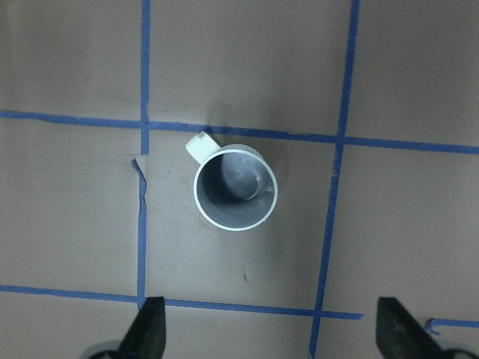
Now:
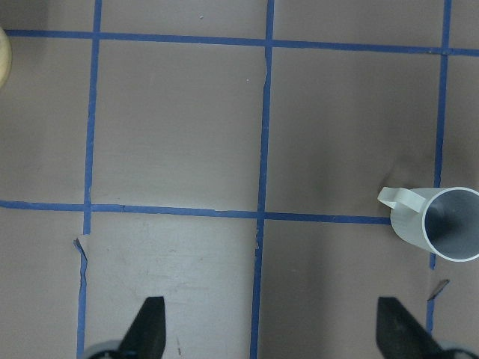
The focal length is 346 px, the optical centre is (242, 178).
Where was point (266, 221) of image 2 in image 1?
[345, 146]
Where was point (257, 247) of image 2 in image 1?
[334, 174]
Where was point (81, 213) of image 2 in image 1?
[138, 131]
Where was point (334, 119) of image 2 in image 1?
[434, 28]
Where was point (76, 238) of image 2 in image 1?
[133, 159]
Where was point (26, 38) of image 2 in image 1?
out of view
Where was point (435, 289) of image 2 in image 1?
out of view
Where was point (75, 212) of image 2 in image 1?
[131, 129]
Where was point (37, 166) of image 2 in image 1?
[84, 75]
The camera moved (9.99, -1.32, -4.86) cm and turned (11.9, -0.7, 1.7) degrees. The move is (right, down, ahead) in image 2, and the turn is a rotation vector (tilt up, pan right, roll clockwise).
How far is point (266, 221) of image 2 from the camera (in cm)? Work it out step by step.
Match in image 1: (345, 146)
Lens distortion: small
Without the rotation = (345, 146) rotated by (-11.9, 0.7, -1.7) degrees = (350, 215)
Parallax in x = 350 - 266 = 84 px
Pixels from centre = 350 - 242 = 108 px
Depth = (focal length · move right - pixels from centre · move ahead) / parallax = (346 · 9.99 - 108 · (-4.86)) / 84 = (3456.54 - (-524.88)) / 84 = 3981.42 / 84 = 47.4 cm
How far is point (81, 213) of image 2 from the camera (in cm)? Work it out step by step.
Match in image 1: (138, 131)
Lens distortion: small
Without the rotation = (138, 131) rotated by (-11.9, 0.7, -1.7) degrees = (143, 206)
Parallax in x = 143 - 81 = 62 px
Pixels from centre = 143 - 242 = -99 px
Depth = (focal length · move right - pixels from centre · move ahead) / parallax = (346 · 9.99 - (-99) · (-4.86)) / 62 = (3456.54 - 481.14) / 62 = 2975.4 / 62 = 48.0 cm
